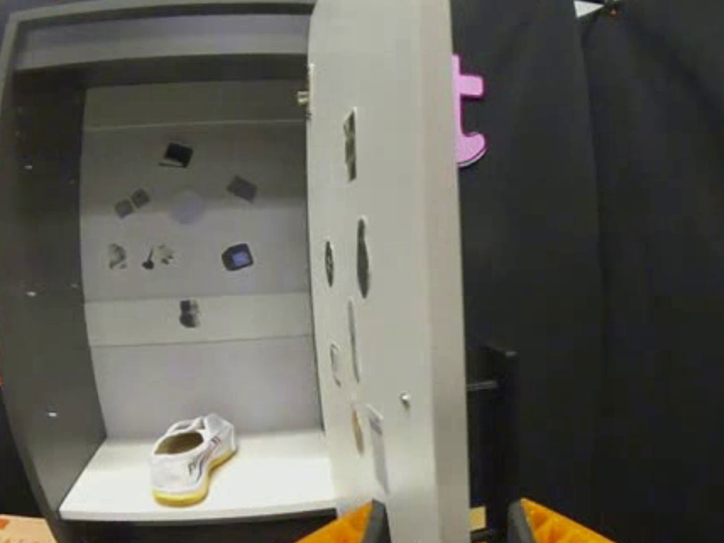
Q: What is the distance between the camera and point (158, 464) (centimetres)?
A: 55.8 cm
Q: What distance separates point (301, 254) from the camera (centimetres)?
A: 78.1 cm
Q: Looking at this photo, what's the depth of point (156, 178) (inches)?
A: 29.5 in
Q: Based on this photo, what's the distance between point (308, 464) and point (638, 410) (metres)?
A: 0.827 m
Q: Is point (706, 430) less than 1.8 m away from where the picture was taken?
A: yes
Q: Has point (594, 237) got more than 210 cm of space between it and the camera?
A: no
